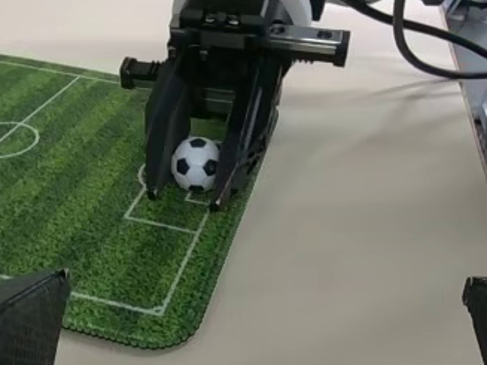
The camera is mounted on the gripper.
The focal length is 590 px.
### Is the soccer ball more than 0.8cm in width? Reply YES or NO.
YES.

### In this picture, how far from the camera is the soccer ball in cm?
24.0cm from the camera.

